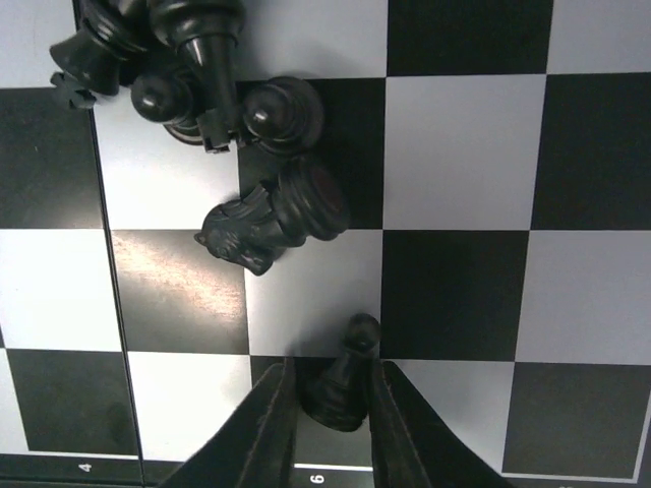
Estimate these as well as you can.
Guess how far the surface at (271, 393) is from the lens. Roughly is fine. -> approximately 0.07 m
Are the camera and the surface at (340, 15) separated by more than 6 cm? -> yes
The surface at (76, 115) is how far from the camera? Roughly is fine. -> approximately 0.09 m
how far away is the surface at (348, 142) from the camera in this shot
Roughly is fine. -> approximately 0.08 m
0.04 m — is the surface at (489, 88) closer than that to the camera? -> no
